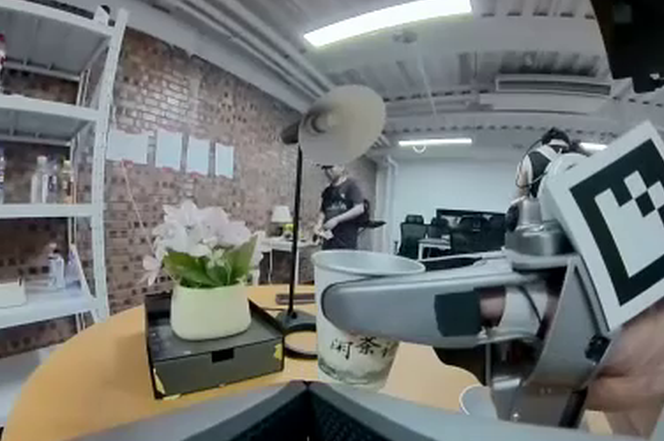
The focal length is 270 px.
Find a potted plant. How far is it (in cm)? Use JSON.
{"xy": [207, 251], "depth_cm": 32.4}
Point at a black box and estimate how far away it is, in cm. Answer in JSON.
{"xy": [184, 366], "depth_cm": 31.7}
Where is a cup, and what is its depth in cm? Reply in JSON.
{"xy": [357, 360], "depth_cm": 15.7}
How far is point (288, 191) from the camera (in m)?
3.128
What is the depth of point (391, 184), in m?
5.243
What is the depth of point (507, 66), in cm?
224.8
